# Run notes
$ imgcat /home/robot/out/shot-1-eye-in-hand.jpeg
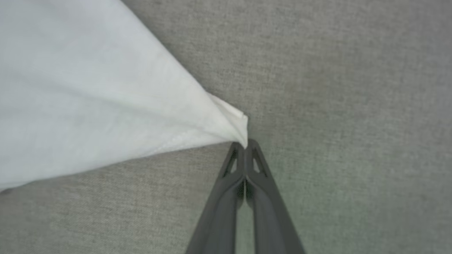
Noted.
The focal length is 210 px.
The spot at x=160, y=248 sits 11.2 centimetres from the camera.
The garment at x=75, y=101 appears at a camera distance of 10.3 centimetres.
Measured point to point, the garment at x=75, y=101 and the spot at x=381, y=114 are 15.2 centimetres apart.
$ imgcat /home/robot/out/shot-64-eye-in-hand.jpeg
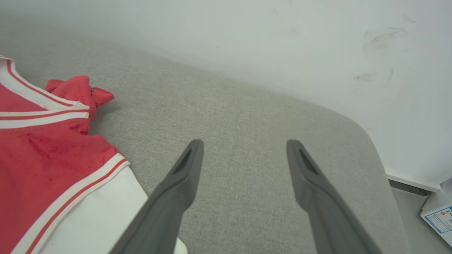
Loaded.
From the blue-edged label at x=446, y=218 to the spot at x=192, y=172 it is 100.9 centimetres.
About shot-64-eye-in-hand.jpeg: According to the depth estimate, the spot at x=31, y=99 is 22.7 centimetres from the camera.
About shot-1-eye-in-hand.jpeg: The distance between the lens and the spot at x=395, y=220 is 10.3 centimetres.
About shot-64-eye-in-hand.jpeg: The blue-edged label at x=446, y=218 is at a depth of 63.6 centimetres.
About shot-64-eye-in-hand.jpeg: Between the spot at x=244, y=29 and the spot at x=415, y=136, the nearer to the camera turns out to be the spot at x=244, y=29.
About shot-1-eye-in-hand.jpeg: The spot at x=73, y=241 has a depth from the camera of 11.3 centimetres.
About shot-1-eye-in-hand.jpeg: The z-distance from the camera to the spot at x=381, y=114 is 10.3 centimetres.
